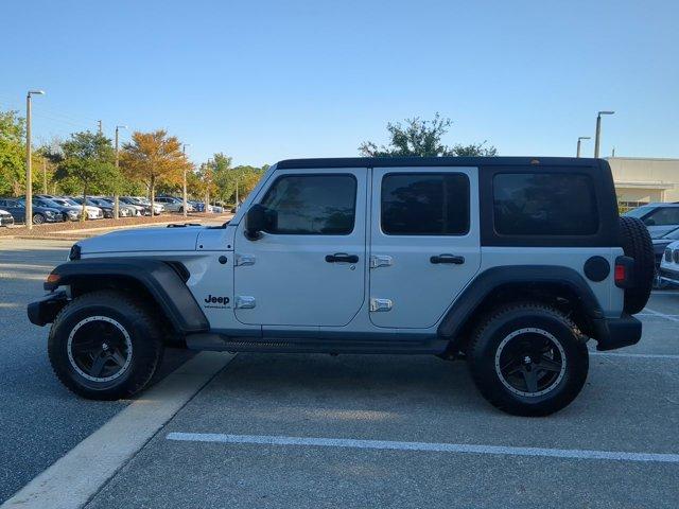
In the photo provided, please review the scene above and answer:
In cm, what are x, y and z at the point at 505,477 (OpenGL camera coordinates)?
(98, -132, -360)

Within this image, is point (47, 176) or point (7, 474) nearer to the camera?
point (7, 474)

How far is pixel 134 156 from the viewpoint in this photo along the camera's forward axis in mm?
46312

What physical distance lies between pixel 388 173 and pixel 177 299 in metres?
1.94

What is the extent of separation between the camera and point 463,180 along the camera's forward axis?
479cm

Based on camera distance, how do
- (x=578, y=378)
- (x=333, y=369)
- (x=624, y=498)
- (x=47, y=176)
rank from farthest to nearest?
(x=47, y=176), (x=333, y=369), (x=578, y=378), (x=624, y=498)

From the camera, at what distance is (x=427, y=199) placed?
15.8ft

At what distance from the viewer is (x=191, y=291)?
485 centimetres

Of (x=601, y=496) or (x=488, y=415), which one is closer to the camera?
(x=601, y=496)

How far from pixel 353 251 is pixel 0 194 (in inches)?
1872

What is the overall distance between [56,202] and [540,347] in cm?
4116

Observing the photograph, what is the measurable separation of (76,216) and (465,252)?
38.5 m

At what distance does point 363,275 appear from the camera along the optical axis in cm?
472

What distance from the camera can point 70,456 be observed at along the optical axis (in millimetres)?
3791

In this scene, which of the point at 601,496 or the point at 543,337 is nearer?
the point at 601,496

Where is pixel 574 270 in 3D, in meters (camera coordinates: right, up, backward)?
(1.78, -0.12, -4.61)

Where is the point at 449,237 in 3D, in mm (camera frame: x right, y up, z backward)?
(854, 136, -4727)

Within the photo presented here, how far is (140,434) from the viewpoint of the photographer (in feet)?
13.7

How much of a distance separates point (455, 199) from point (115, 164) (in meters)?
34.9

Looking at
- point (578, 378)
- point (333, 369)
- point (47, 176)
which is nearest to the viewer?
point (578, 378)

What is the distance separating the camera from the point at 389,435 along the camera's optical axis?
4.22 metres

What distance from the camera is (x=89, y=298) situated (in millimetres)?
4883

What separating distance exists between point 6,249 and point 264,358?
15873 mm
